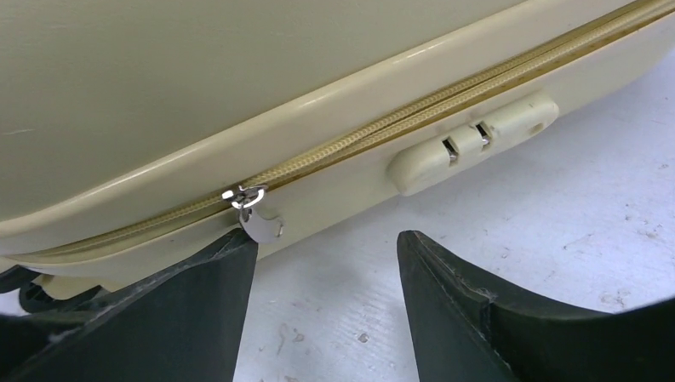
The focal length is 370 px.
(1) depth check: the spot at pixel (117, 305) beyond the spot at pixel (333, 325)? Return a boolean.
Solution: False
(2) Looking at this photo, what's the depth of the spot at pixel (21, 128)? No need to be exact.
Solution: The spot at pixel (21, 128) sits about 87mm away.
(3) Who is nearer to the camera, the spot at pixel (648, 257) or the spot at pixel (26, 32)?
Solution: The spot at pixel (26, 32) is closer to the camera.
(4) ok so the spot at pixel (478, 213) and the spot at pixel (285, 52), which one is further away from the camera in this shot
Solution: The farther one is the spot at pixel (478, 213).
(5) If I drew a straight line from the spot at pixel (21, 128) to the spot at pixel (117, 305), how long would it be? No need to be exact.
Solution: Roughly 52mm.
